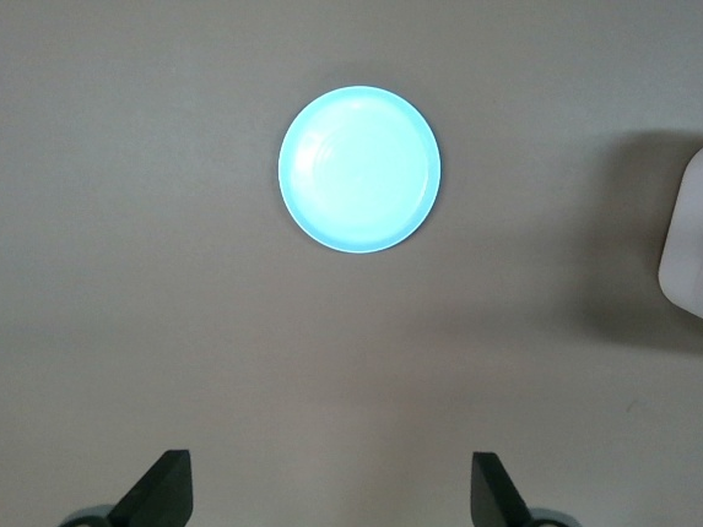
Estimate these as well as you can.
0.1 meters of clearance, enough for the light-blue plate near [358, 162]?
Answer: no
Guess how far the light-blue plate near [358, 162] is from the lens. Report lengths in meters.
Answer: Estimated at 0.550 meters.
